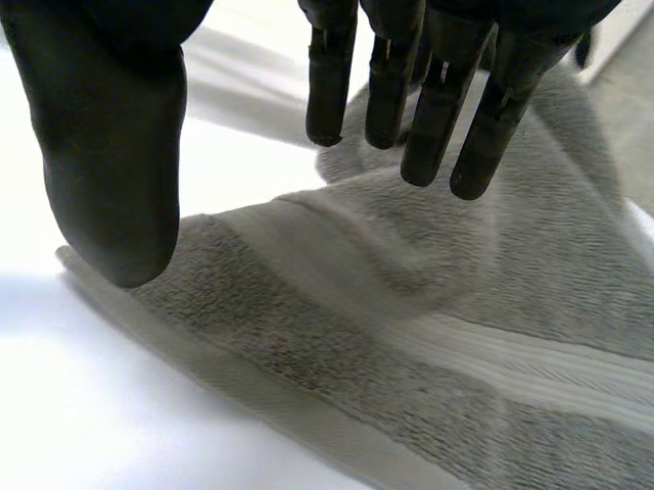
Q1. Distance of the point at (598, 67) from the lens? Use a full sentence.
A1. By my estimate, the point at (598, 67) is 31.0 inches from the camera.

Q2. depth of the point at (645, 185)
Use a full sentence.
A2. The distance between the lens and the point at (645, 185) is 27.3 inches.

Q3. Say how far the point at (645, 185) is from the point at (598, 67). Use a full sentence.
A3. In the real scene, the point at (645, 185) and the point at (598, 67) are separated by 10.4 inches, point to point.

